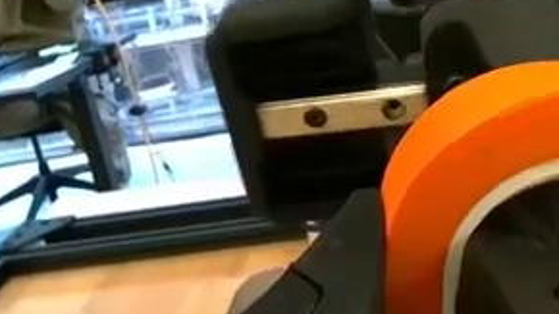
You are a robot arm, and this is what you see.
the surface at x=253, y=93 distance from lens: 6.3 inches.
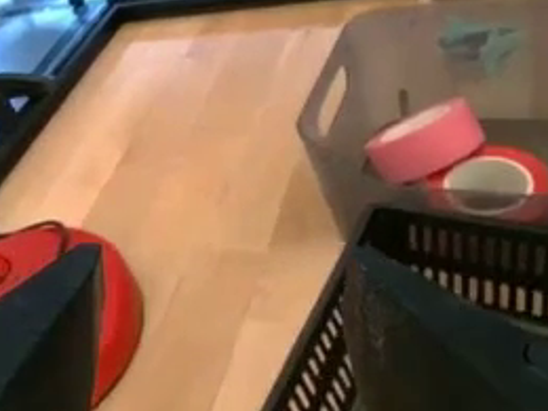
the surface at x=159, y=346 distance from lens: 15.0 inches.
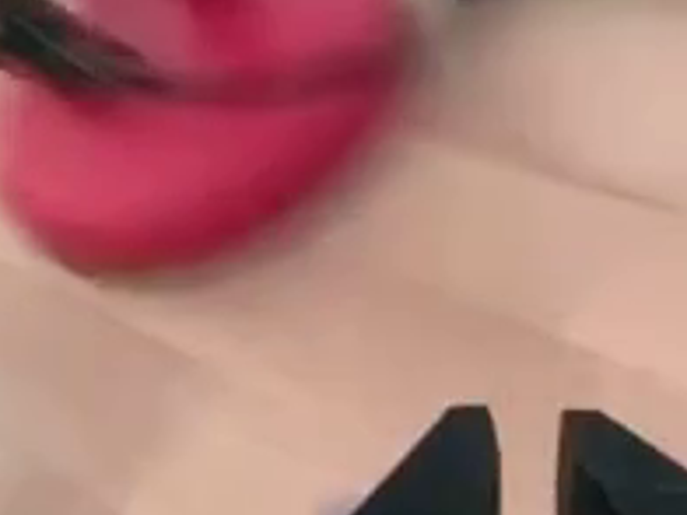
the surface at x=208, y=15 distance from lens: 14.6 inches.
